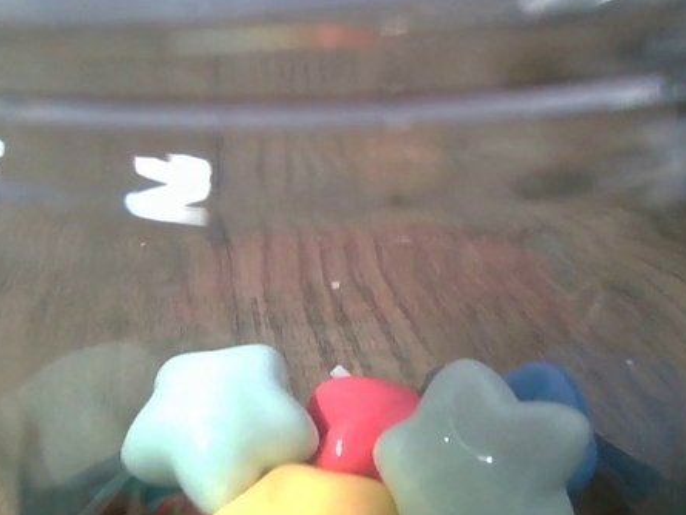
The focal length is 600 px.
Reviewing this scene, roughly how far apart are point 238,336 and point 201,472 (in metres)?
0.104

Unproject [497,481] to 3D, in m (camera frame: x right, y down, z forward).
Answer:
(0.016, 0.024, 0.063)

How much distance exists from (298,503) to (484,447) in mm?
21

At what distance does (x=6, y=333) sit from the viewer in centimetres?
17.2

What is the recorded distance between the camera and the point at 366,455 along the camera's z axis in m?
0.069

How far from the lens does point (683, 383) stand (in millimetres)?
154

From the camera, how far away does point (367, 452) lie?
7.0 centimetres

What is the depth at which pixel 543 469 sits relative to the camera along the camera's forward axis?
2.52 inches

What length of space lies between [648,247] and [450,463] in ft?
0.541

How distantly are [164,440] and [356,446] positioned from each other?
0.022 meters

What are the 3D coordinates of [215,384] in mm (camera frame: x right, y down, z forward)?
(-16, 15, 73)

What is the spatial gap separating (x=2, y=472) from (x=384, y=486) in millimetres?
111

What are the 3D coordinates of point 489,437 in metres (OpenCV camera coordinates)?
(0.016, 0.020, 0.066)

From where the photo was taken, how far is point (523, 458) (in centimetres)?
6.4

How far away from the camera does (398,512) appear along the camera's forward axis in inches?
2.48

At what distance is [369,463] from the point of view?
69 mm

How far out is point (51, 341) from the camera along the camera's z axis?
16.8 cm

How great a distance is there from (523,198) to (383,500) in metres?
0.169
